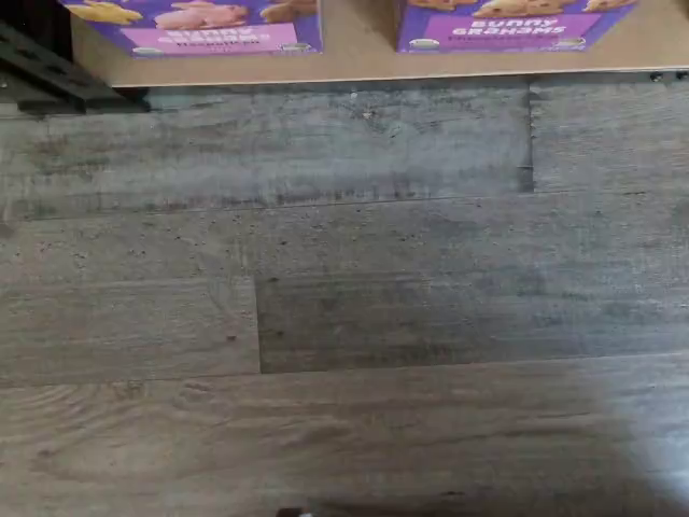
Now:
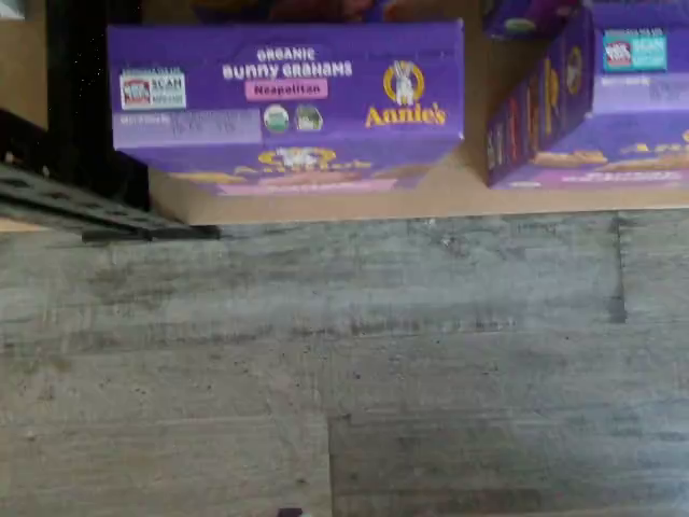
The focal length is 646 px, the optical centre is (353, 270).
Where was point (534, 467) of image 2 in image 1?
[445, 325]
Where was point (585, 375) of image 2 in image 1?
[494, 240]
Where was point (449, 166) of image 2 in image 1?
[358, 28]
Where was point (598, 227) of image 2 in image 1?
[510, 102]
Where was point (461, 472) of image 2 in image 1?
[378, 329]
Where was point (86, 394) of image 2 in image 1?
[29, 259]
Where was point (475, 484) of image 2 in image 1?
[391, 340]
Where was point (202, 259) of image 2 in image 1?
[134, 131]
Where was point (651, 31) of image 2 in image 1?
out of view
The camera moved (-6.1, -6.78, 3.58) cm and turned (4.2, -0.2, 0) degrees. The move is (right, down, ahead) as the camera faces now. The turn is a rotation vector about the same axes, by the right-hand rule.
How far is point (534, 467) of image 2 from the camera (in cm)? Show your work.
Same point in image 1: (445, 325)
Lens distortion: small
With the camera's turn undone = (445, 325) rotated by (-4.2, 0.2, 0) degrees = (448, 373)
Disparity in y = 373 − 467 = -94 px
Pixels from centre = 373 − 270 = 103 px
Depth = (focal length × move down − pixels from centre × move ahead) ÷ disparity = (646 × (-6.78) − 103 × 3.58) ÷ (-94) = (-4379.88 − 368.74) ÷ (-94) = -4748.62 ÷ (-94) = 50.5 cm
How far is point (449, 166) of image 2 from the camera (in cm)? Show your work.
Same point in image 1: (358, 28)
Lens distortion: small
With the camera's turn undone = (358, 28) rotated by (-4.2, 0.2, 0) degrees = (360, 81)
Disparity in x = 360 − 449 = -89 px
Pixels from centre = 360 − 353 = 7 px
Depth = (focal length × move right − pixels from centre × move ahead) ÷ disparity = (646 × (-6.1) − 7 × 3.58) ÷ (-89) = (-3940.6 − 25.06) ÷ (-89) = -3965.66 ÷ (-89) = 44.6 cm
